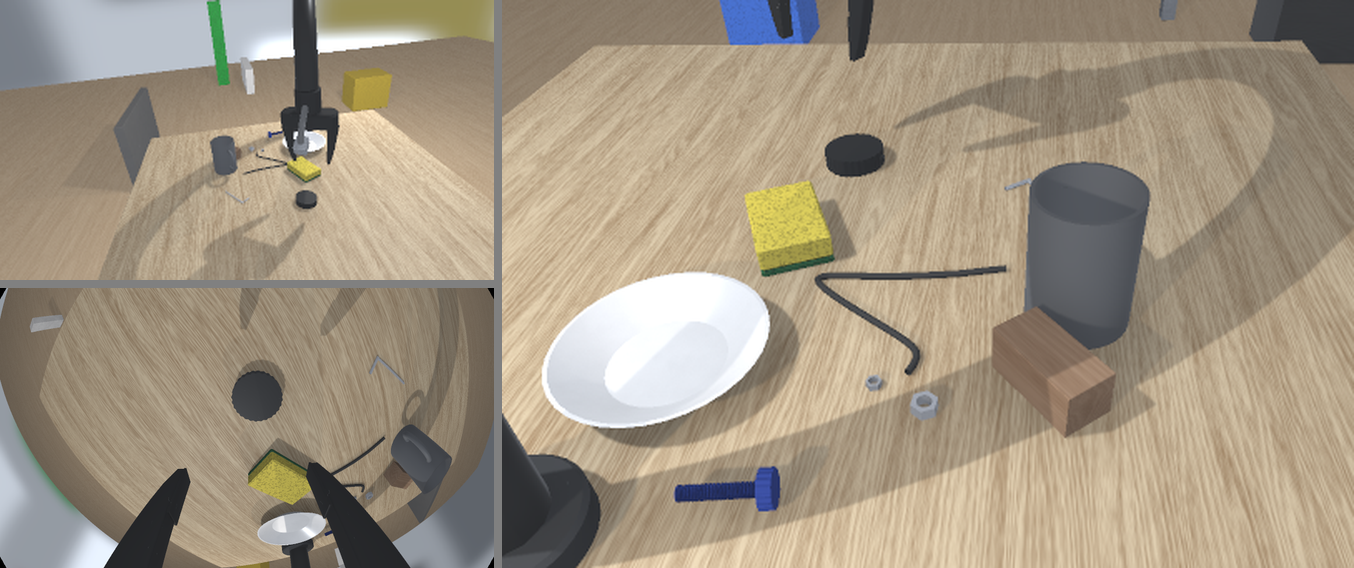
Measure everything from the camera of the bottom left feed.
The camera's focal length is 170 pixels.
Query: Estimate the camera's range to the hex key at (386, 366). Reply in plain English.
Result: The camera sees the hex key at (386, 366) at a depth of 6.9 inches.
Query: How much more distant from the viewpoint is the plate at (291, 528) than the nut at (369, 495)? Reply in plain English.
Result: The camera's distance to the plate at (291, 528) is greater than its distance to the nut at (369, 495) by 2.2 inches.
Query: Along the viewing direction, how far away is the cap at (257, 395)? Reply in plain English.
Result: The depth of the cap at (257, 395) is 7.5 inches.
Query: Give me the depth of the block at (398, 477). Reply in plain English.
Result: Seen from the camera, the block at (398, 477) lies at a depth of 9.1 inches.
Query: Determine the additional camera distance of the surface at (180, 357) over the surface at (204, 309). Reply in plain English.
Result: The distance from the camera to the surface at (180, 357) minus the distance to the surface at (204, 309) comes out to 1.0 inches.
